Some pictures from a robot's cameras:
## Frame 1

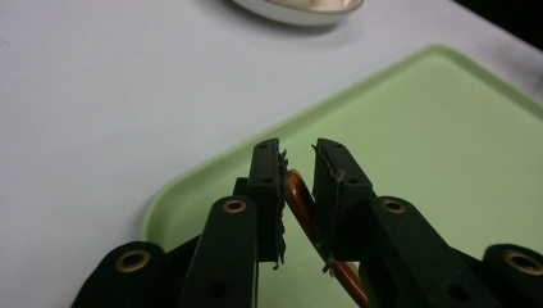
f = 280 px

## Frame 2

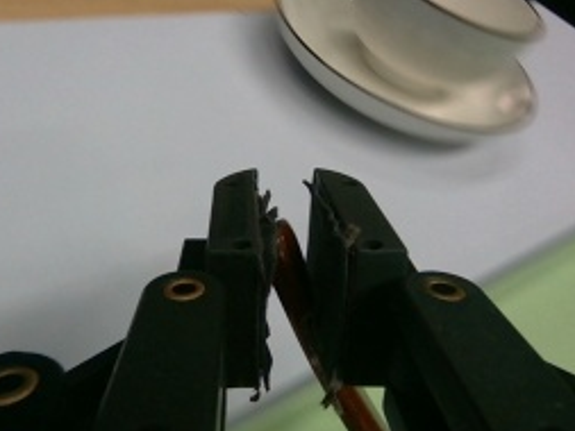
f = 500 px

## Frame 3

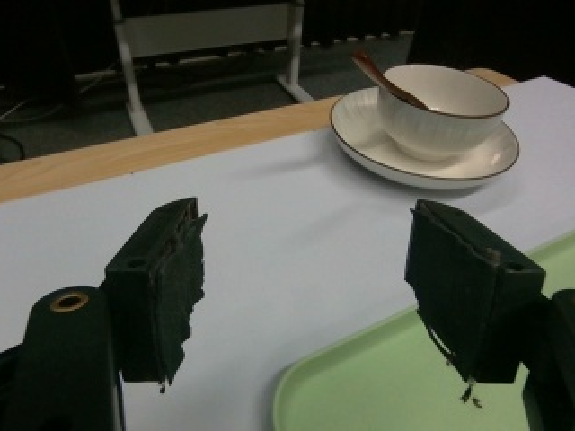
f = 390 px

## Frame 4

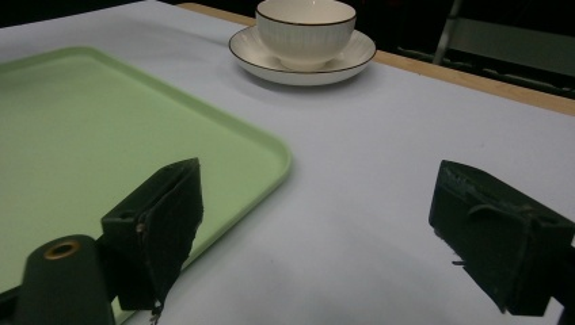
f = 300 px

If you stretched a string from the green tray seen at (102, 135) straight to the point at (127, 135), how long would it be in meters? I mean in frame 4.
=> 0.021
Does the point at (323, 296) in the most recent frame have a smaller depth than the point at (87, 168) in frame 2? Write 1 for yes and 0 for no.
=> 1
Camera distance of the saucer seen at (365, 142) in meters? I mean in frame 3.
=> 0.412
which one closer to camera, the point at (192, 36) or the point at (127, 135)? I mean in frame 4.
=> point at (127, 135)
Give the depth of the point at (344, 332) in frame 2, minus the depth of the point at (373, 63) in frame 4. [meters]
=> -0.316
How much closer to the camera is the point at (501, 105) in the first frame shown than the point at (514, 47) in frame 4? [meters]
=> 1.095
